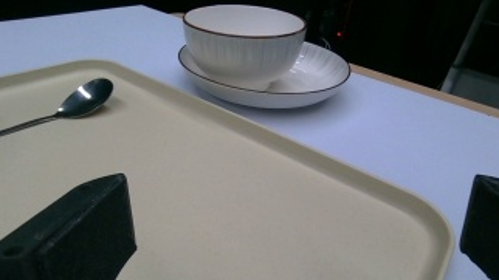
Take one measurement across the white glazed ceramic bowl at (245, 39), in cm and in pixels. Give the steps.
Real size: about 10.0 cm
Edge pixels: (185, 36), (297, 54)
Apparent size = sqrt((297 - 185)^2 + (54 - 36)^2) = 113 px
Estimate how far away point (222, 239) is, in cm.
19.1
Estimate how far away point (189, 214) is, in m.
0.204
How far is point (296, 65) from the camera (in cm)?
40.1
